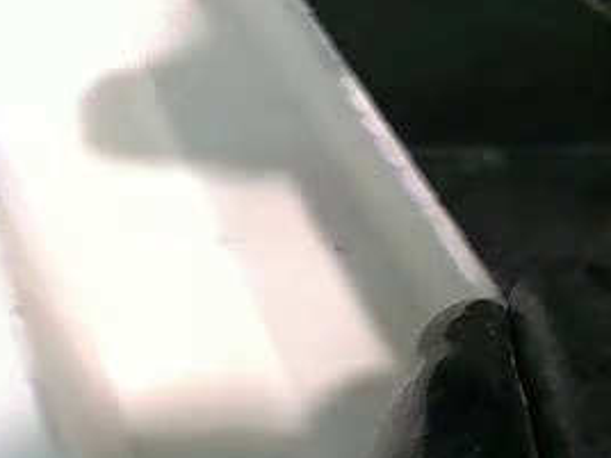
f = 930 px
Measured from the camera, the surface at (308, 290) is 5.5 in away.
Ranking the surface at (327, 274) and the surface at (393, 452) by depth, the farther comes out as the surface at (327, 274).
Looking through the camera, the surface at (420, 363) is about 3.5 in away.
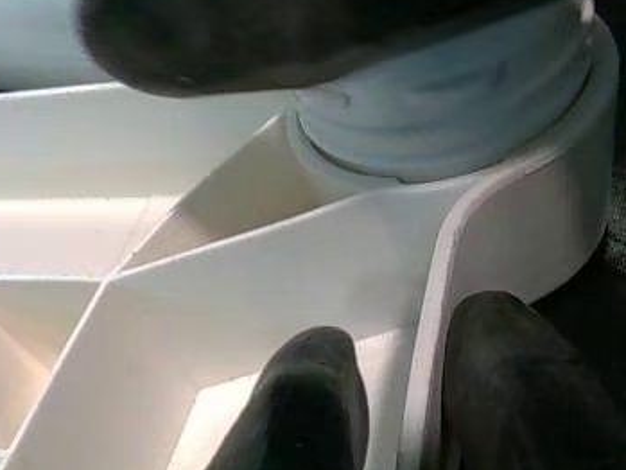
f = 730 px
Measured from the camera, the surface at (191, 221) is 5.8 in away.
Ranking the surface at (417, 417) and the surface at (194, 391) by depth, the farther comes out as the surface at (194, 391).
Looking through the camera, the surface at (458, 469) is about 3.6 in away.
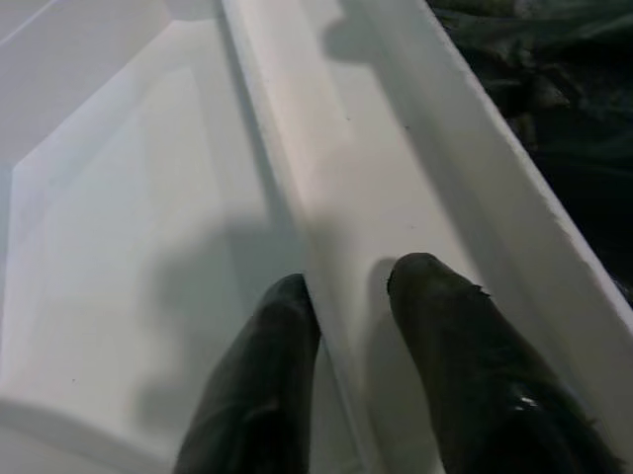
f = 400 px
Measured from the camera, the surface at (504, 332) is 2.6 in away.
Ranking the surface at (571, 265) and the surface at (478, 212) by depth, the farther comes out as the surface at (478, 212).
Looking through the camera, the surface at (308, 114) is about 5.7 in away.
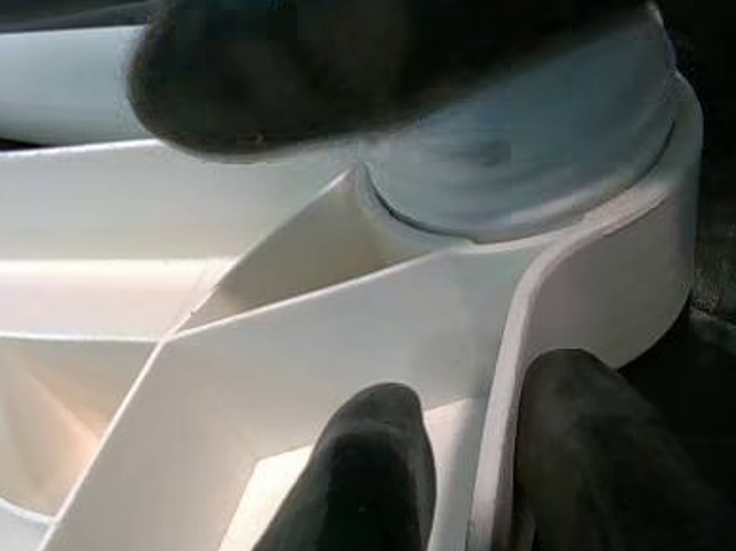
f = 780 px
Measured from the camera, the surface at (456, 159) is 4.2 in away.
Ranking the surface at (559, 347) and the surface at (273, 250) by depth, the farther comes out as the surface at (273, 250).
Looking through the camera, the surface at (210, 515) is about 5.2 in away.
